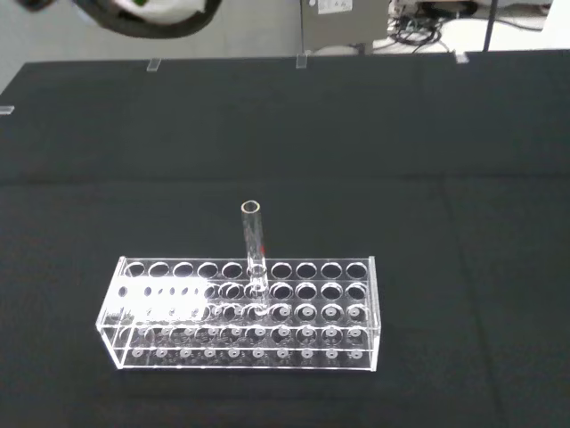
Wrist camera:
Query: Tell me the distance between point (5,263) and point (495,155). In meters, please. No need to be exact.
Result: About 0.63 meters
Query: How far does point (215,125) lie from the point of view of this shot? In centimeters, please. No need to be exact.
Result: About 82 centimeters
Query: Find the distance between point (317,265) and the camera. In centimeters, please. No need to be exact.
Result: About 52 centimeters
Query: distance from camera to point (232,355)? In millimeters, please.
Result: About 528 millimeters
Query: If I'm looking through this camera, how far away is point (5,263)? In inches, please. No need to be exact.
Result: About 25 inches
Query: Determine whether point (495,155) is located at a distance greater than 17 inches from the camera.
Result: Yes
